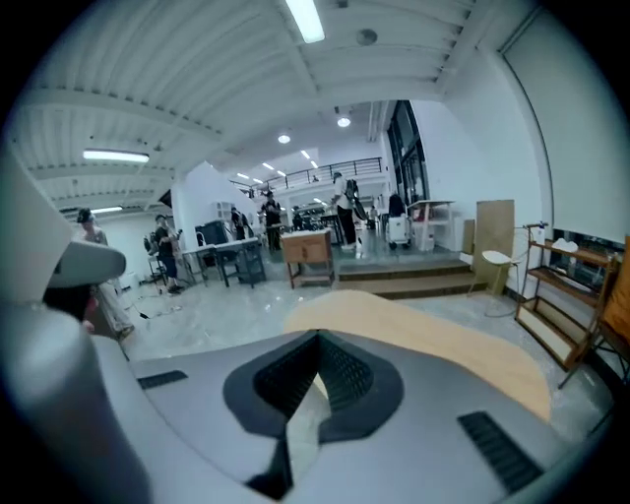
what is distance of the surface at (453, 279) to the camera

139.4 centimeters.

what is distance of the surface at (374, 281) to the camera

175.9 centimeters.

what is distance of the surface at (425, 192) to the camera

329.7 centimeters.

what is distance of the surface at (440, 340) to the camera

37.0 centimeters.

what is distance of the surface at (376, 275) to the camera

177.6 centimeters.

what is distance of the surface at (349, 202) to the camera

276.5 centimeters.

